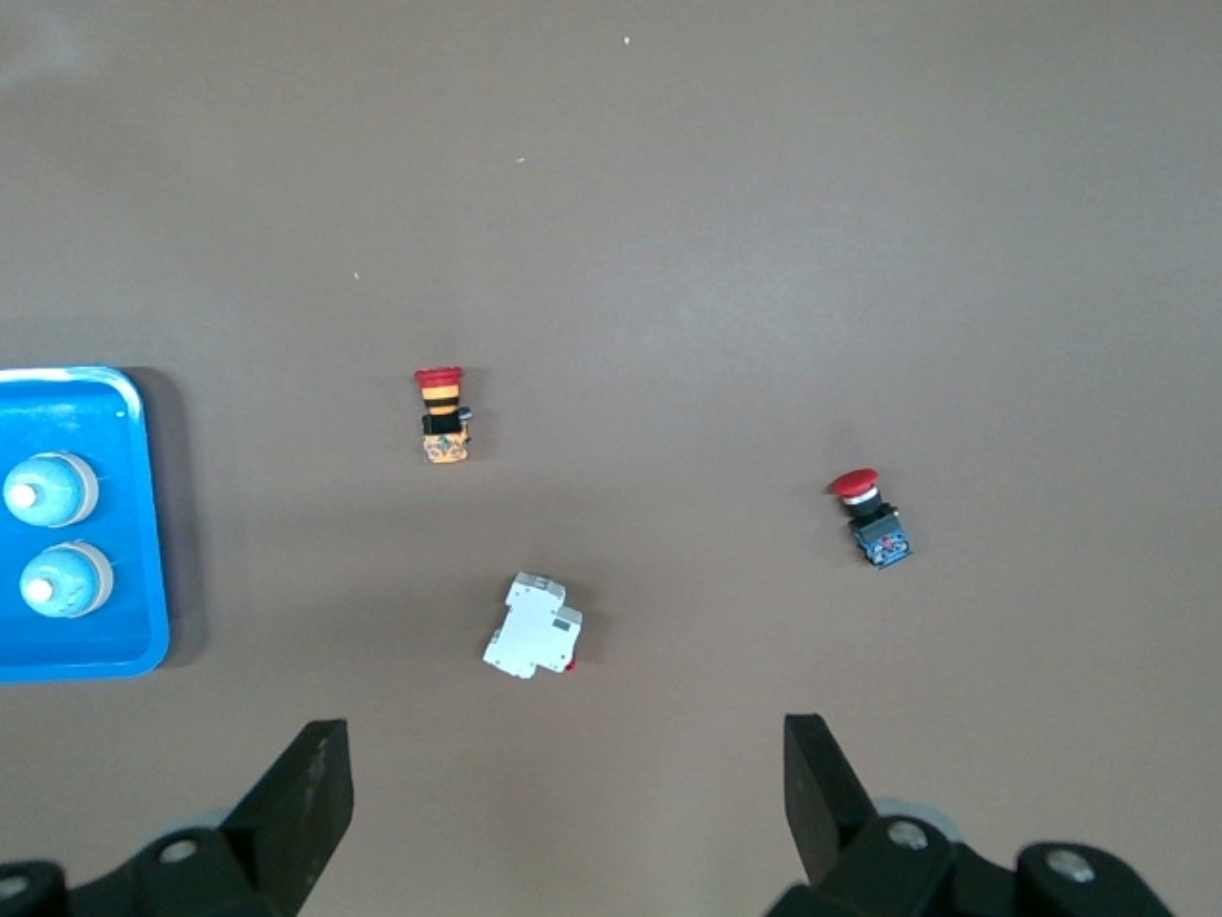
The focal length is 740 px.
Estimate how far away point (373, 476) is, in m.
0.635
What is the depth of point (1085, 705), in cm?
65.3
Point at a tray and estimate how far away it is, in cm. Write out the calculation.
Position in the image: (83, 411)
Opposite edges: (84, 367), (84, 677)
Span in pixels = 677 - 367 = 310 px
True span: about 26.3 cm
Depth = focal length * true span / span in pixels = 740 * 26.3 / 310 = 62.8 cm
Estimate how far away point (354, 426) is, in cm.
63.1
